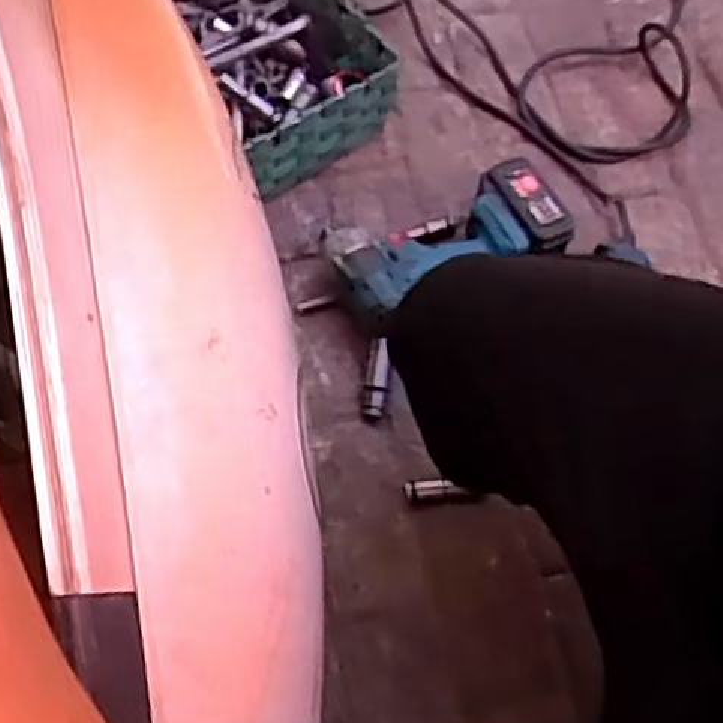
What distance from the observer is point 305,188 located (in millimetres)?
1133

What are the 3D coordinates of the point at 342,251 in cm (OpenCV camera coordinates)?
(-2.0, -11.3, 102.3)

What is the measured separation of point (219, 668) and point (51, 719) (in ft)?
0.330

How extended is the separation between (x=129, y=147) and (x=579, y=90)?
3.406ft

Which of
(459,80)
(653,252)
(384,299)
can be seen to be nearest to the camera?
(384,299)

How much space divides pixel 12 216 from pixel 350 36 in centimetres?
97.9

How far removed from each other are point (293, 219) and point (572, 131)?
1.246ft

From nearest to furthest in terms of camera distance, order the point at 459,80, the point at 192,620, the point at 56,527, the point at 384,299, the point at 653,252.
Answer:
the point at 56,527, the point at 192,620, the point at 384,299, the point at 653,252, the point at 459,80

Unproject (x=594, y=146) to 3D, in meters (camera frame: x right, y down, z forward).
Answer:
(0.277, -0.255, 1.213)

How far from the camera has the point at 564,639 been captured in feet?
3.048

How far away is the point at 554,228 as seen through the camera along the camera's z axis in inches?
41.52

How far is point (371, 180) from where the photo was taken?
116.0cm

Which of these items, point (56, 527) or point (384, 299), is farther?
point (384, 299)

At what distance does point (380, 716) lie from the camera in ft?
2.872

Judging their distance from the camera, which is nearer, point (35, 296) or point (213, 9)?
point (35, 296)

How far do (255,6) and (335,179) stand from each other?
236 millimetres

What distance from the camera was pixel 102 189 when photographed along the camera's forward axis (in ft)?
1.022

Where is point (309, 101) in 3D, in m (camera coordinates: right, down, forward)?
(-0.060, -0.297, 1.151)

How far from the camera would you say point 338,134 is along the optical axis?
1.120 m

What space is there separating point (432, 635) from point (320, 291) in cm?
38.5

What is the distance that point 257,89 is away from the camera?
1.154 meters

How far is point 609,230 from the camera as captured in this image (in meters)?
1.155

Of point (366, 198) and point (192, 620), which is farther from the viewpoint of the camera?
point (366, 198)
